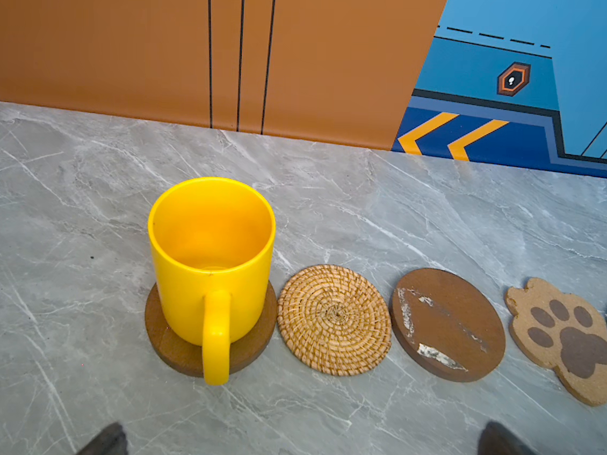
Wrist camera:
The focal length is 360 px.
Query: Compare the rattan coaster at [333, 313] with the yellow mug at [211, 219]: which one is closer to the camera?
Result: yellow mug
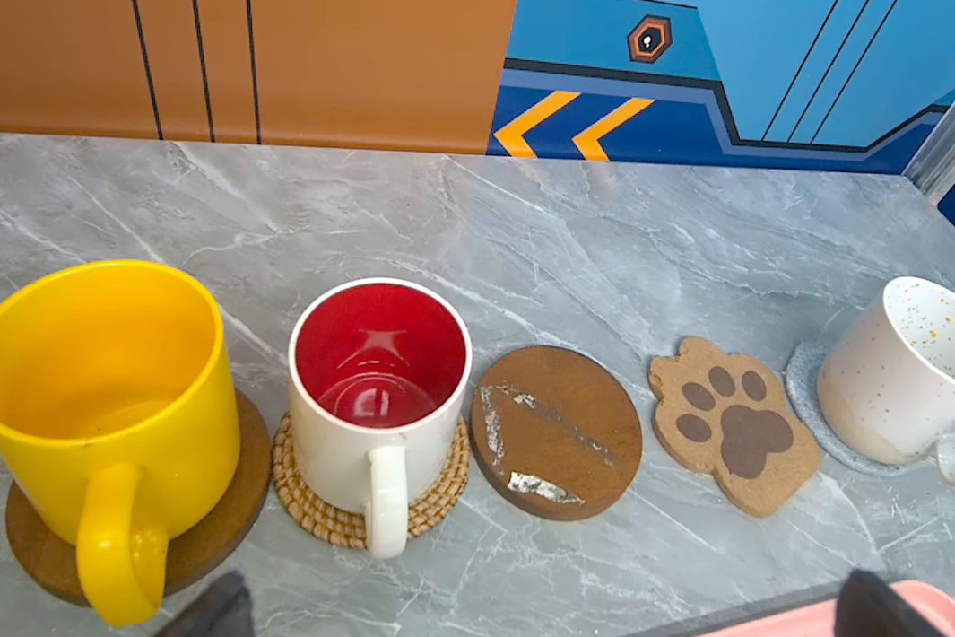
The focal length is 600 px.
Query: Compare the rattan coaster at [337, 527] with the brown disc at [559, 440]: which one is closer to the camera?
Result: rattan coaster
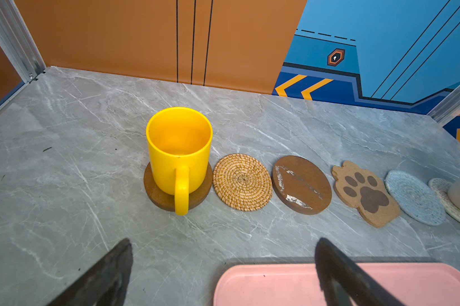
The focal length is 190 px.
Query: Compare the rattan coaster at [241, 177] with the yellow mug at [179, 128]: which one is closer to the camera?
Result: yellow mug
